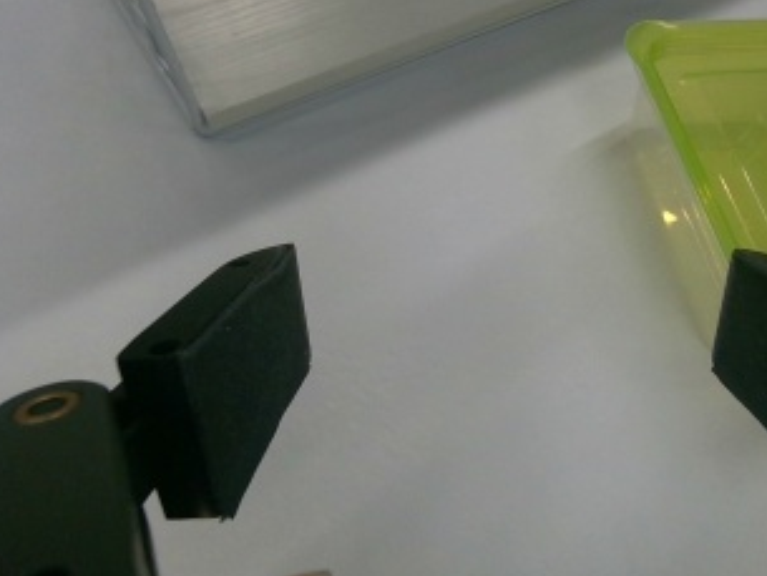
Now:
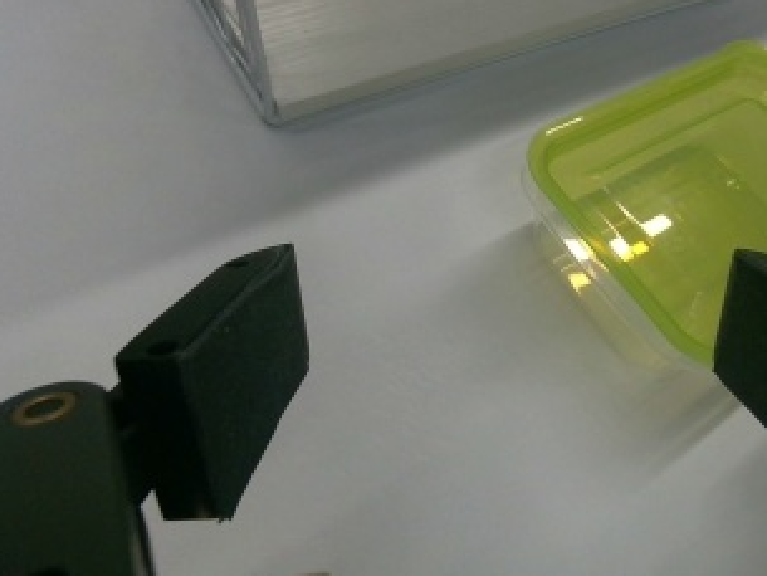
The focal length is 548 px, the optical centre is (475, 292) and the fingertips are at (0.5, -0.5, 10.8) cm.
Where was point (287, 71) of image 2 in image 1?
[215, 78]
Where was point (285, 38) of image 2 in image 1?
[211, 43]
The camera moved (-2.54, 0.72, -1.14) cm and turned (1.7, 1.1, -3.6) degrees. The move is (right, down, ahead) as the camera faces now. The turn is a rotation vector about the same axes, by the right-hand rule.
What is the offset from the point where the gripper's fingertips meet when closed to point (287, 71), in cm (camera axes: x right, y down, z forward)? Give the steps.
Same point in image 1: (215, 78)
Lens distortion: small
Without the rotation = (215, 78) rotated by (-1.7, -1.1, 3.6) degrees = (219, 79)
Parallax in x = 219 - 287 = -68 px
Pixels from centre = 219 - 475 = -256 px
Depth = (focal length × move right - pixels from centre × move ahead) / parallax = (548 × (-2.54) - (-256) × (-1.14)) / (-68) = (-1391.92 - 291.84) / (-68) = -1683.76 / (-68) = 24.8 cm
Right of the camera = (x - centre x) × depth / focal length = (287 - 475) × 24.8 / 548 = -8.5 cm
Down from the camera = (y - centre y) × depth / focal length = (71 - 292) × 24.8 / 548 = -10.0 cm
From the fingertips = (right, down, depth) - fingertips = (-8.5, -10.0, 24.8) - (0.5, -0.5, 10.8) = (-9.0, -9.5, 14.0) cm
Between the fingers? no
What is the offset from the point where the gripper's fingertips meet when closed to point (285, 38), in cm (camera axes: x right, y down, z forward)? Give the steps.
Same point in image 1: (211, 43)
Lens distortion: small
Without the rotation = (211, 43) rotated by (-1.7, -1.1, 3.6) degrees = (217, 44)
Parallax in x = 217 - 285 = -68 px
Pixels from centre = 217 - 475 = -258 px
Depth = (focal length × move right - pixels from centre × move ahead) / parallax = (548 × (-2.54) - (-258) × (-1.14)) / (-68) = (-1391.92 - 294.12) / (-68) = -1686.04 / (-68) = 24.8 cm
Right of the camera = (x - centre x) × depth / focal length = (285 - 475) × 24.8 / 548 = -8.6 cm
Down from the camera = (y - centre y) × depth / focal length = (38 - 292) × 24.8 / 548 = -11.5 cm
From the fingertips = (right, down, depth) - fingertips = (-8.6, -11.5, 24.8) - (0.5, -0.5, 10.8) = (-9.1, -11.0, 14.0) cm
Between the fingers? no
